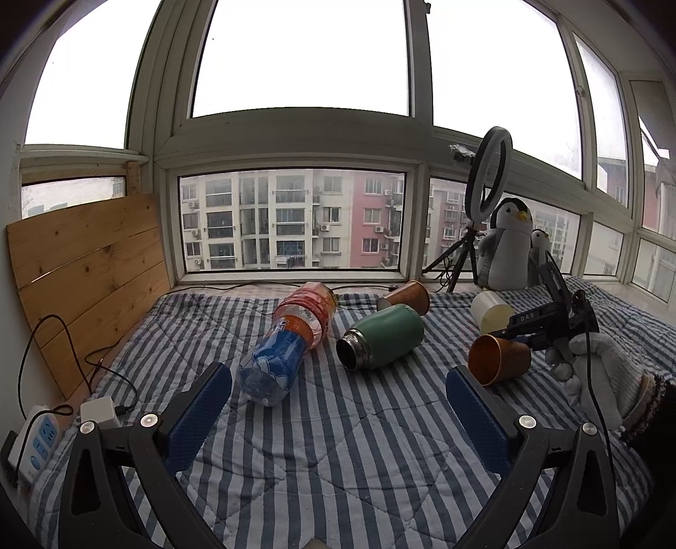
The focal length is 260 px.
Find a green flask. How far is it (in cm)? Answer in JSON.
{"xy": [376, 340], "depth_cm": 33.0}
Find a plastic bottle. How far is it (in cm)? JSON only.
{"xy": [266, 376], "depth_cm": 25.8}
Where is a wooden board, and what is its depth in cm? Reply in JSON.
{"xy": [116, 271], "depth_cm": 37.5}
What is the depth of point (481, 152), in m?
0.410
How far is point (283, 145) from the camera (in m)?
0.540
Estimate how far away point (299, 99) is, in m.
0.522
